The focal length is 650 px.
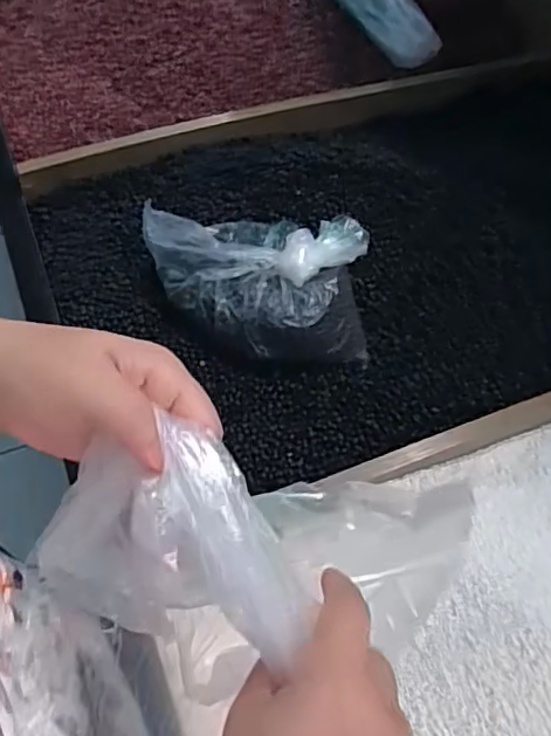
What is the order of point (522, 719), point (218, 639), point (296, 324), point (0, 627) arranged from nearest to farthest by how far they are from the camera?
point (0, 627), point (218, 639), point (522, 719), point (296, 324)

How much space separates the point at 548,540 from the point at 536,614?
79 millimetres

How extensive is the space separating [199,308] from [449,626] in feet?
1.09

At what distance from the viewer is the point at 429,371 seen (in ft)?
2.13

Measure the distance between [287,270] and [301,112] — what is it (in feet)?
0.89

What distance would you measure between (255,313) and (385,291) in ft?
0.53

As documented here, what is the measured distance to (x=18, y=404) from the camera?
28.7cm

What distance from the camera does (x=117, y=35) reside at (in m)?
0.82

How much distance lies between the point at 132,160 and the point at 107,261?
131mm

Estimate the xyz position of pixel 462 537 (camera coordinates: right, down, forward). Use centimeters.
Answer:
(10.2, 9.2, 37.3)

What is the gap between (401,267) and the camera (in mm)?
688

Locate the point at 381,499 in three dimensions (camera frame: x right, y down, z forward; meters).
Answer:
(0.055, 0.067, 0.350)

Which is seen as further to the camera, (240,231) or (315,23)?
(315,23)

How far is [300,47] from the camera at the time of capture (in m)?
0.86

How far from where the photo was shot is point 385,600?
0.34m

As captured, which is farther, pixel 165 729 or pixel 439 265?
pixel 439 265

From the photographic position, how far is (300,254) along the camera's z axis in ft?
1.92

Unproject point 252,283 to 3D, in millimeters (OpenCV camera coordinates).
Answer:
(-22, -79, 601)

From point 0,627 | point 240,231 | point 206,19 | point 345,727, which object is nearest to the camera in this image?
point 345,727

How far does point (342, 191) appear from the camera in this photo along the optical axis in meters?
0.71

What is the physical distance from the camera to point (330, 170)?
0.71 meters

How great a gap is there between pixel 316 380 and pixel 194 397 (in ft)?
1.16

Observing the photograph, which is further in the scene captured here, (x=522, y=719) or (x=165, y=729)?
(x=522, y=719)
